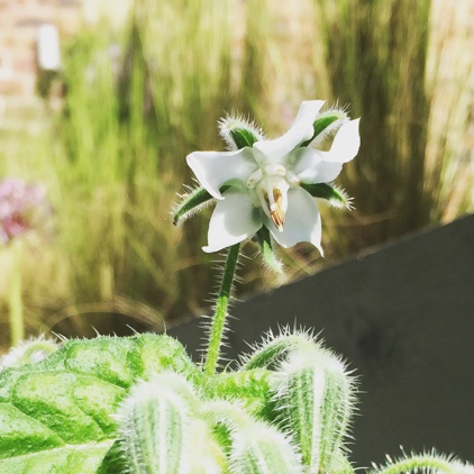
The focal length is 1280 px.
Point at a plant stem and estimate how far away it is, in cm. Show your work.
Location: (221, 311)
Edges: (208, 374), (235, 244)
Size in the image = √((235 − 208)² + (374 − 244)²) = 133 px
True size ≈ 1.9 cm
Depth = focal length × true size / size in the image = 1280 × 1.9 / 133 = 18.3 cm
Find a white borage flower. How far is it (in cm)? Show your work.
Location: (272, 181)
Edges: (175, 219), (357, 131)
Size in the image = √((357 − 175)² + (219 − 131)²) = 202 px
True size ≈ 3.0 cm
Depth = focal length × true size / size in the image = 1280 × 3.0 / 202 = 19.0 cm
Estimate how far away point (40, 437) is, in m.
0.163
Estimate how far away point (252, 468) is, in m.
0.162
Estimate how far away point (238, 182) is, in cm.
19.4
